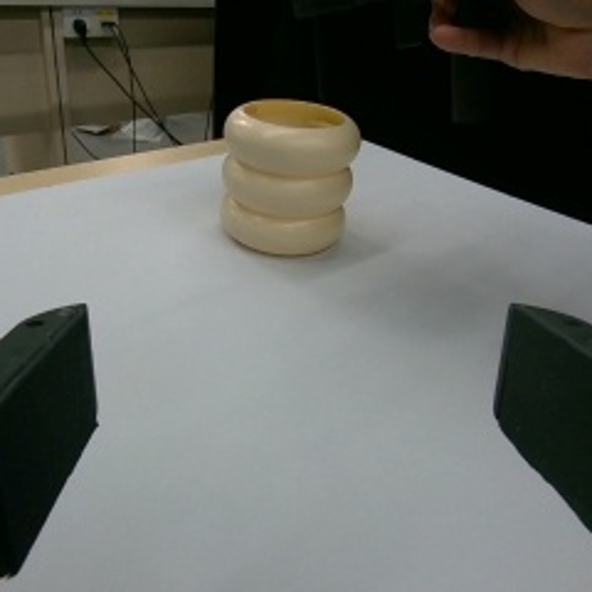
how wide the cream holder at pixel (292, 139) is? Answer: 9.6cm
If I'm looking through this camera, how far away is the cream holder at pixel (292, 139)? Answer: 36.5cm
